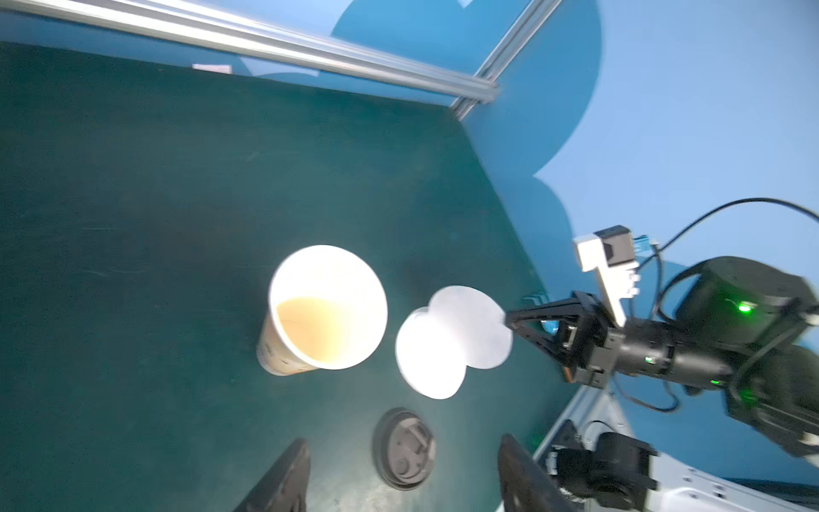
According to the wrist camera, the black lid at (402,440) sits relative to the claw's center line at 10.0 inches down.
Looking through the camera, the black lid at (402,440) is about 14.2 inches away.
